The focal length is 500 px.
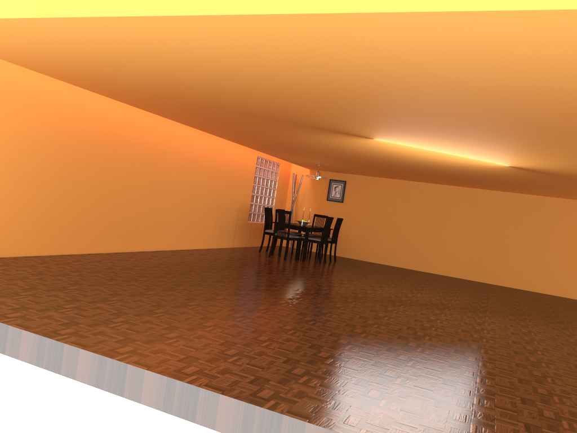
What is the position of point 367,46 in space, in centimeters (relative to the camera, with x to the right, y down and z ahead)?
(39, -84, 246)

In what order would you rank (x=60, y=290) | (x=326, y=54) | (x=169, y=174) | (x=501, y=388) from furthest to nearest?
(x=169, y=174) → (x=60, y=290) → (x=501, y=388) → (x=326, y=54)

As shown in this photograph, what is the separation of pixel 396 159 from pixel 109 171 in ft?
12.1

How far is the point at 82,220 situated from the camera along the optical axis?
18.4ft

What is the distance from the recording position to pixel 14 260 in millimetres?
4690

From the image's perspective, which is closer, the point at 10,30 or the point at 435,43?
the point at 435,43

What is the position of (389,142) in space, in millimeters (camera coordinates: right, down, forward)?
(1093, -795, 5399)

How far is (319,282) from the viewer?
6162 millimetres

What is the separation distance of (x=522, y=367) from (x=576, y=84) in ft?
6.49

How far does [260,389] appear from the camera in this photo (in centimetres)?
237

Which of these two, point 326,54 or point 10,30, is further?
point 10,30

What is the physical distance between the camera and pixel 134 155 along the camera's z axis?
6240 mm

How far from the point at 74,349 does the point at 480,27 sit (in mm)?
2451

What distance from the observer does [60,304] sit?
3.38 m

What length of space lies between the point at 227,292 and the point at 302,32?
9.36ft

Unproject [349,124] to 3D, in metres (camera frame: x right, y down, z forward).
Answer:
(0.56, -0.86, 4.65)

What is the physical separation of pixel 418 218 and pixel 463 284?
177cm

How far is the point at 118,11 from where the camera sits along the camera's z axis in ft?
8.39

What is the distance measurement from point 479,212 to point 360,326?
6.13 metres

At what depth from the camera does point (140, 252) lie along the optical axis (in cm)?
653

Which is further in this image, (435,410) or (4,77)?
(4,77)

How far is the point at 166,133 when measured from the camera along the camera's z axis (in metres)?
6.76

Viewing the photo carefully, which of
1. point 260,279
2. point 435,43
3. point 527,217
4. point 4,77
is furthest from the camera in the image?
point 527,217
